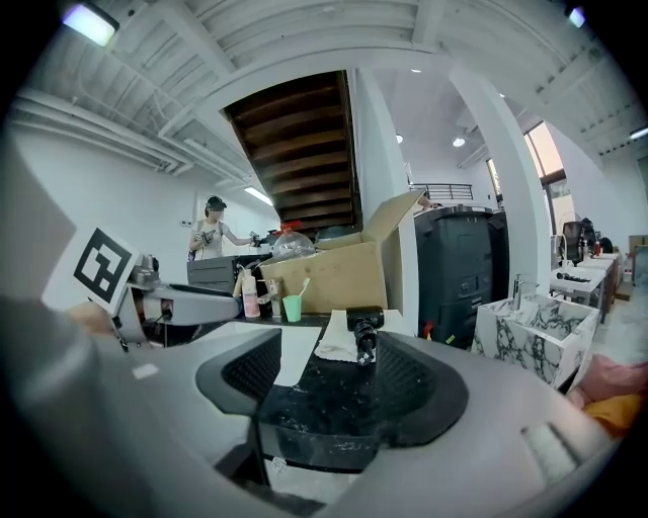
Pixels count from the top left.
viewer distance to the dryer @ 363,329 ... 0.36 m
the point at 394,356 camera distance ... 0.06 m
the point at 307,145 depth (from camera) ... 1.53 m
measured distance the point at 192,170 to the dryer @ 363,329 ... 3.38 m
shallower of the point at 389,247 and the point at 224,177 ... the point at 389,247
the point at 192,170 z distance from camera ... 1.96 m
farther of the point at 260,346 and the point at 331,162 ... the point at 331,162
